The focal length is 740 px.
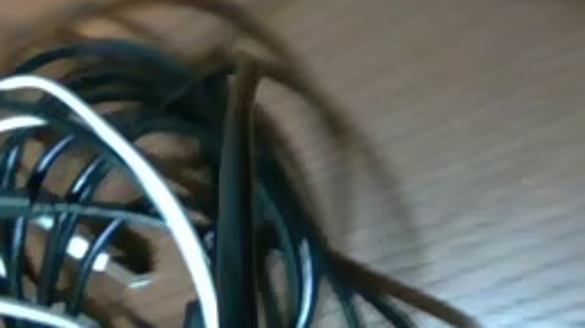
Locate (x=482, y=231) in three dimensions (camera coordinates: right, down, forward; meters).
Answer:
(0.050, 0.018, 0.201)

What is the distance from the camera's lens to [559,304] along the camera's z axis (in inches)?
7.71

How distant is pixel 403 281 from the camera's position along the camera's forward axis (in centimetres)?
21.0

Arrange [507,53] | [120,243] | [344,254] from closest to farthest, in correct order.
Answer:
[507,53] < [344,254] < [120,243]

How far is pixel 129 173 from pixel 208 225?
29 mm

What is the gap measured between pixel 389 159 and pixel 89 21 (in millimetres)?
108

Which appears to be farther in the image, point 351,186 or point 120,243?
point 120,243

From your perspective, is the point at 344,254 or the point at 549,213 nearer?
the point at 549,213

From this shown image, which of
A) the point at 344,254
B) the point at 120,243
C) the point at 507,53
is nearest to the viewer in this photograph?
the point at 507,53

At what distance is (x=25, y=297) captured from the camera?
0.786 feet

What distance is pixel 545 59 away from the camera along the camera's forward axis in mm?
189

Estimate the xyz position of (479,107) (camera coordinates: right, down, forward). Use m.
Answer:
(0.048, -0.015, 0.196)

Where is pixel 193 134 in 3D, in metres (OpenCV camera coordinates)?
(-0.030, -0.009, 0.218)

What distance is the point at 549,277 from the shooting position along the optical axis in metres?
0.196

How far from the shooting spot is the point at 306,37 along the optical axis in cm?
21.1

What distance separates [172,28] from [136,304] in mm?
92

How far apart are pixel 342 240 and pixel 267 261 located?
0.079 ft

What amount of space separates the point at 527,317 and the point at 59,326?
0.467ft

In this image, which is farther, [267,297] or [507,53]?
[267,297]

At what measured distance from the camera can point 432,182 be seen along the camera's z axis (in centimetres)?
20.4

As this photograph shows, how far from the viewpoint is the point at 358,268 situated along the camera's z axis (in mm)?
214

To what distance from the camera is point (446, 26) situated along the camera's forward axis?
0.645ft

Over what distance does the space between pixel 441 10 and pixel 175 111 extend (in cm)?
8.2
